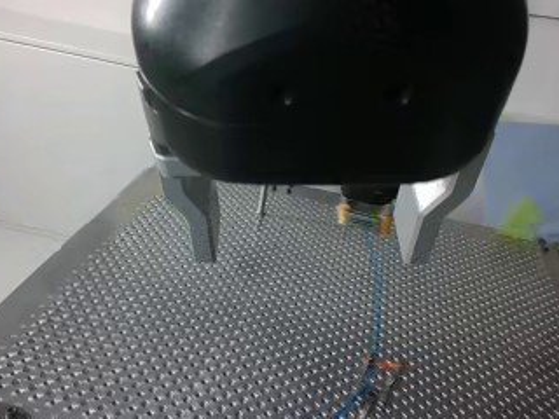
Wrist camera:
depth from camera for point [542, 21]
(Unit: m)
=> Depth: 1.363 metres.
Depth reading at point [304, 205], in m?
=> 1.019 metres from the camera.
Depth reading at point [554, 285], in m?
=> It's 0.906 metres away.
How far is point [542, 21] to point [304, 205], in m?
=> 0.839 metres
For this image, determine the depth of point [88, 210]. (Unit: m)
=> I'd say 1.818 metres.
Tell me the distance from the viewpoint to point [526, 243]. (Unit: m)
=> Maybe 1.019 metres.
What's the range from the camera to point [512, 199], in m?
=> I'd estimate 1.184 metres.
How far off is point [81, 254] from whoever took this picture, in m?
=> The depth is 0.778 metres.
